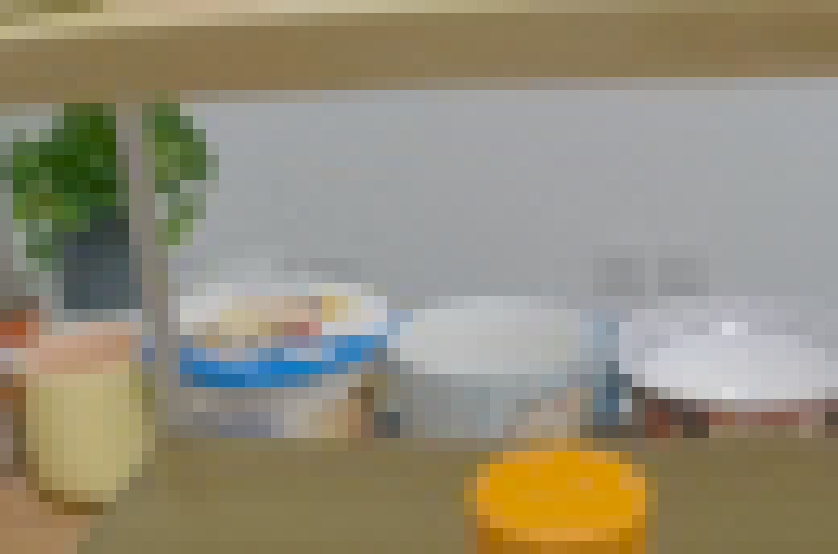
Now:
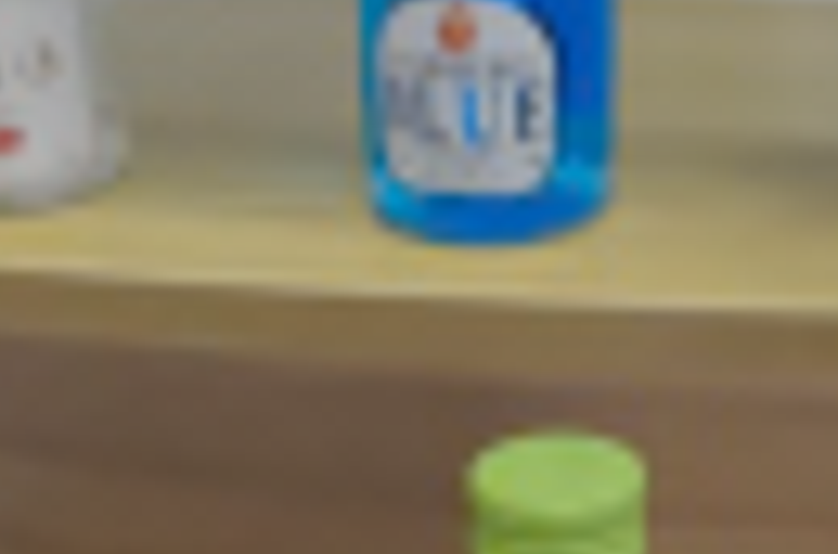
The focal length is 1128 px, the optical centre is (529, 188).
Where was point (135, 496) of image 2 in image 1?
out of view
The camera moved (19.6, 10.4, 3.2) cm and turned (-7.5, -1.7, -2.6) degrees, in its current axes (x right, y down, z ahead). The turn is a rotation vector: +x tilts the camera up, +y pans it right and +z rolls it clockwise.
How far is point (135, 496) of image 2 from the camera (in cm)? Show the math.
In image 1: out of view, so can't triangulate
Estimated depth ≈ 35.8 cm
